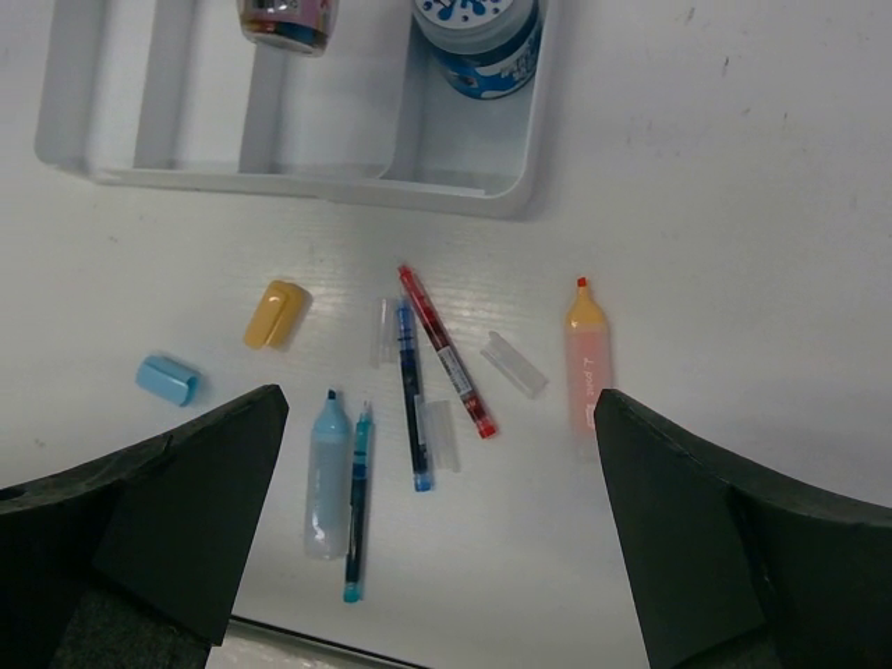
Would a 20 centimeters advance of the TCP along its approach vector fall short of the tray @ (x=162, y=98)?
yes
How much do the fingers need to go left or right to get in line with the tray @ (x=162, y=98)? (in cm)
19.9 centimeters left, approximately.
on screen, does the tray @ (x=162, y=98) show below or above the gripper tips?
In the picture, the tray @ (x=162, y=98) is above the gripper tips.
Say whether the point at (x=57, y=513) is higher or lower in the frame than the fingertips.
The point at (x=57, y=513) is lower in the frame.
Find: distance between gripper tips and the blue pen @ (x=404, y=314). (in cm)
Close to 19.0 centimeters.
